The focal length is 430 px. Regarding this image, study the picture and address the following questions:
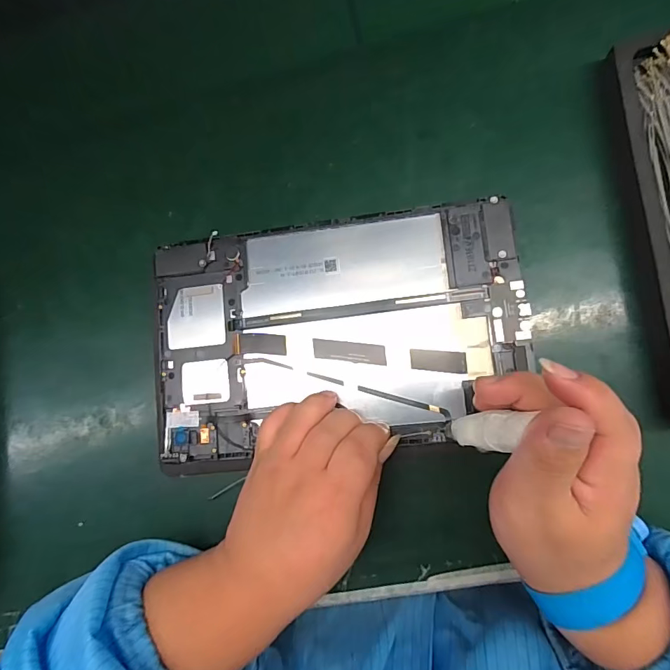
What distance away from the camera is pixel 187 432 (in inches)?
10.99

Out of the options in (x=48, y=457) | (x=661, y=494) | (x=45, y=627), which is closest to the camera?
(x=45, y=627)

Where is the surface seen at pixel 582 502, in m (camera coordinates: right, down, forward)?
(0.101, 0.068, 0.173)

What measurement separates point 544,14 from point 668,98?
0.10 metres

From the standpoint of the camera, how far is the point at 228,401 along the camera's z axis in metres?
0.28

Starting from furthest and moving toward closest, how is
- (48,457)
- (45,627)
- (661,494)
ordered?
(48,457) > (661,494) > (45,627)

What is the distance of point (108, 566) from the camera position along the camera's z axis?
9.07 inches

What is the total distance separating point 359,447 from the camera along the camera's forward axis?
228 millimetres

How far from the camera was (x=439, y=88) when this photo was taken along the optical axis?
0.31m

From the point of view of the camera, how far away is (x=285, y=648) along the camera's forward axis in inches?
10.36

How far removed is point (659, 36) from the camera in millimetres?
269

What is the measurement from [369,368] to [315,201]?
0.13 metres

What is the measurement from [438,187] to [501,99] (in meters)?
0.07

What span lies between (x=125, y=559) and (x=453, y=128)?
348 millimetres

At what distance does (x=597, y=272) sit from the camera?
275mm

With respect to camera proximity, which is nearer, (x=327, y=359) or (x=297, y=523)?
(x=297, y=523)

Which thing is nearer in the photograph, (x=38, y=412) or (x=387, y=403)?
(x=387, y=403)

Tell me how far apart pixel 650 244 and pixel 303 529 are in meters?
0.26

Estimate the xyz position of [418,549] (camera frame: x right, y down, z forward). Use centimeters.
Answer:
(5.5, 14.0, 27.7)

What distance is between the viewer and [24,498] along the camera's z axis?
12.49 inches

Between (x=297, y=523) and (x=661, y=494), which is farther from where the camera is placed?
(x=661, y=494)

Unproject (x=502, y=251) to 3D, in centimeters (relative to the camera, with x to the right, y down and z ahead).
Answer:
(10.3, -5.1, 26.2)

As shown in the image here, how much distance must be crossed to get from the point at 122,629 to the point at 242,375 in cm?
14.4
